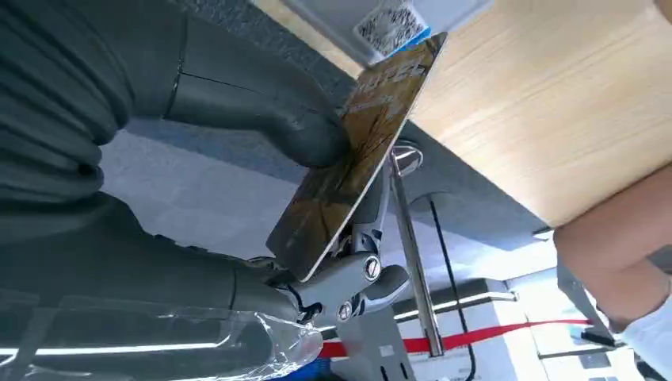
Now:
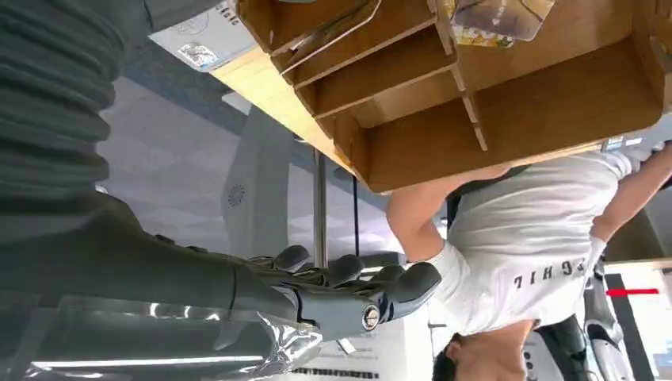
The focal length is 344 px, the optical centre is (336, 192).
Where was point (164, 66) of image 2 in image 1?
[226, 131]
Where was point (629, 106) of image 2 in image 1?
out of view
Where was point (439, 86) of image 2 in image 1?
out of view
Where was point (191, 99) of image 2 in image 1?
[256, 159]
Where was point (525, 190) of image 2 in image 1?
out of view
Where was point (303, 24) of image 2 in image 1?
out of view
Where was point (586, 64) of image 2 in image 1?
out of view
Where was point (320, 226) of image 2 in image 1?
[414, 269]
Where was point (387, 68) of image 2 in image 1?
out of view
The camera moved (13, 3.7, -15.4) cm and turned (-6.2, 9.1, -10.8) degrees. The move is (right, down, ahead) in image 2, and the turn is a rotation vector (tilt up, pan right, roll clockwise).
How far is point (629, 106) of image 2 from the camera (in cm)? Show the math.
Match in image 1: out of view, so can't triangulate
Estimated depth ~ 19.8 cm
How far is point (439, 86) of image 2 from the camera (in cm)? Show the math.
Match in image 1: out of view, so can't triangulate
Estimated depth ~ 25.2 cm
